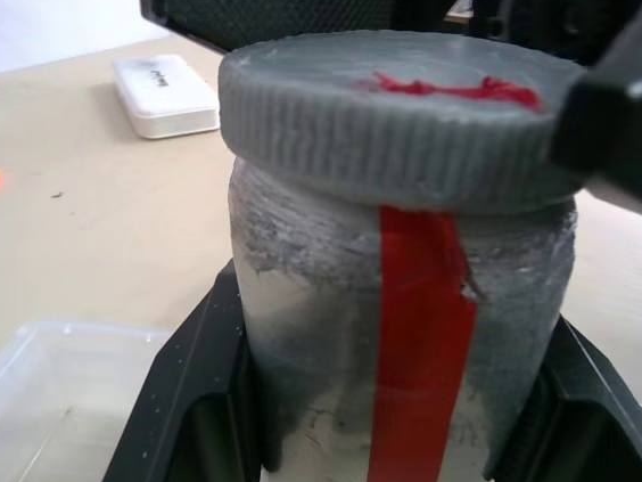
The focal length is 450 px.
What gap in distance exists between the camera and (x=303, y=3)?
0.246ft

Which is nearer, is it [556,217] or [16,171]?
[556,217]

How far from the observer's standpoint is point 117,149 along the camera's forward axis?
1.185ft

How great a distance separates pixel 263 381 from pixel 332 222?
0.027m

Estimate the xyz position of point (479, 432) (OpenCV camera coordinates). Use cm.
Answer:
(2.1, 2.6, 6.0)

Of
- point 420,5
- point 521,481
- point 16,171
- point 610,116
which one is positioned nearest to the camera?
point 610,116

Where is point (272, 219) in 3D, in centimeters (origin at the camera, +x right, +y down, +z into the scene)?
(-0.6, -0.3, 5.5)

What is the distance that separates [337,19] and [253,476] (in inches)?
3.10

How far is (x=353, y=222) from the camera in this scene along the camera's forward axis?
0.051 metres

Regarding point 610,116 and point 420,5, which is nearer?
point 610,116

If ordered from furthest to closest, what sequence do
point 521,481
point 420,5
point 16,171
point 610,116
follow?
point 16,171 > point 420,5 > point 521,481 > point 610,116

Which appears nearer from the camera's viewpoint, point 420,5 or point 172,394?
point 172,394

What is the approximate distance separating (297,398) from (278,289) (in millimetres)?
16

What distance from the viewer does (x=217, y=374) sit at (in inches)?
2.37

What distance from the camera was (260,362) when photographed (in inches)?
2.46

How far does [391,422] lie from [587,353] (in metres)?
0.031

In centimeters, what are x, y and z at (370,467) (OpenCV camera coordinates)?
(0.7, 3.1, 6.1)

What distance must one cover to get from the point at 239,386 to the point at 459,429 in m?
0.030

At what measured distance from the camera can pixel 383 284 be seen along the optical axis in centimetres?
5.2

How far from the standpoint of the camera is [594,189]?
0.048 m

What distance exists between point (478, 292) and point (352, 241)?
0.016 meters

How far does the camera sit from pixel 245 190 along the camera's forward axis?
57 mm

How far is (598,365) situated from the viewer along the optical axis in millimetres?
62
